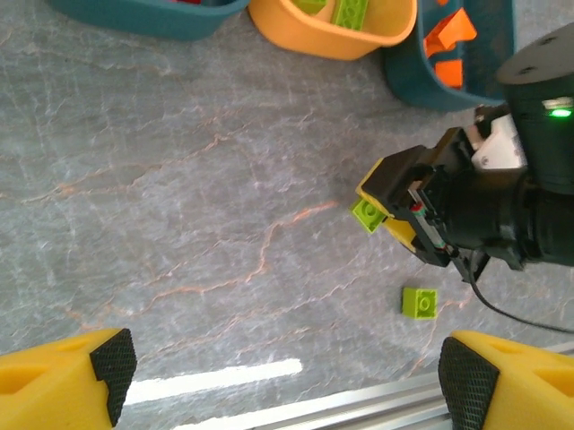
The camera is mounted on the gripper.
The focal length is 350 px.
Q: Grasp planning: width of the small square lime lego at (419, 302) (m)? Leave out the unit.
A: 0.038
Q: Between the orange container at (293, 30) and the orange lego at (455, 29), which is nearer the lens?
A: orange container
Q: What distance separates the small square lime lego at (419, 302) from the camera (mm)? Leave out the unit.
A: 383
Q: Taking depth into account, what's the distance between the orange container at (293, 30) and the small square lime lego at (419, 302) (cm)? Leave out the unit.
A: 30.0
